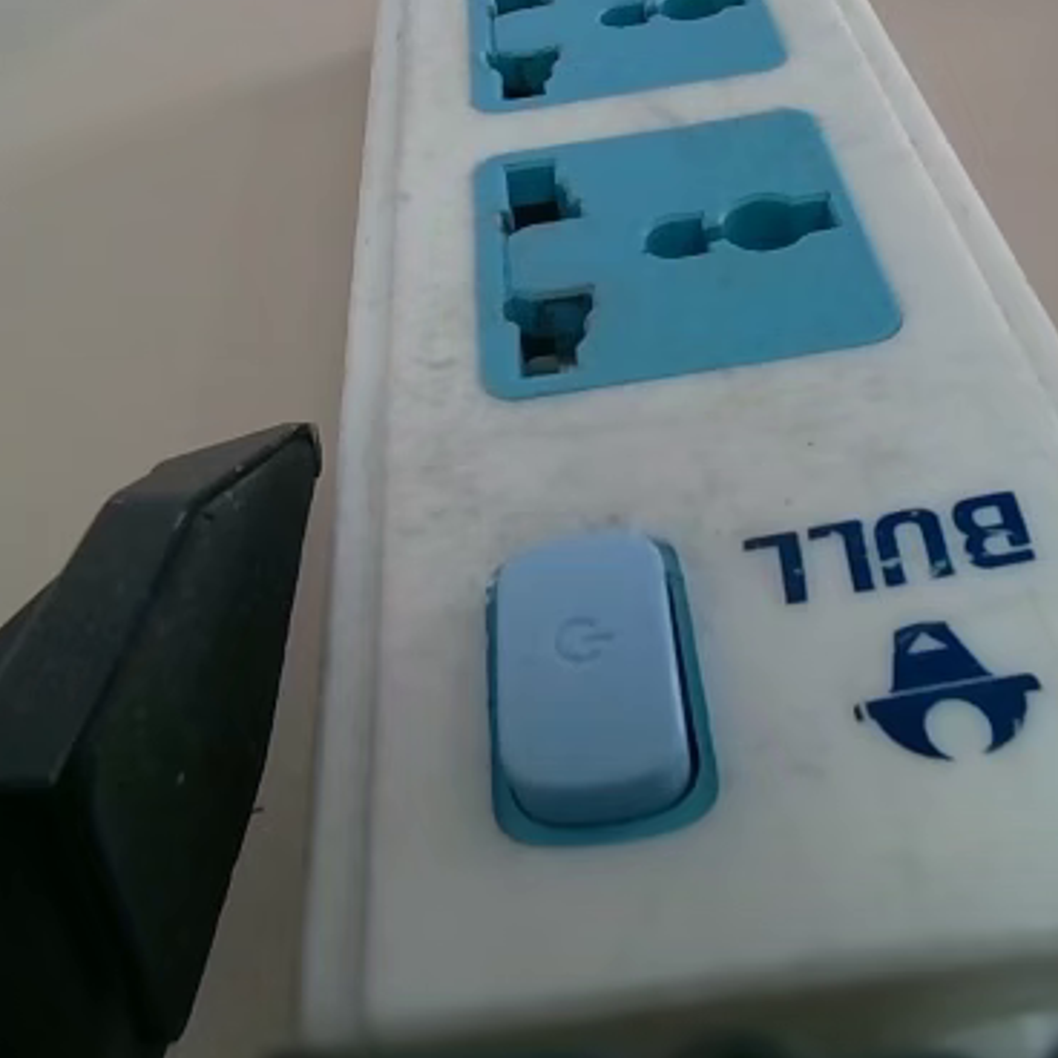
The blue switch seen at [590, 679] has a width of 1.2 cm.
The camera sees the blue switch seen at [590, 679] at a depth of 6.8 cm.
At full length, the blue switch seen at [590, 679] measures close to 1.8 cm.
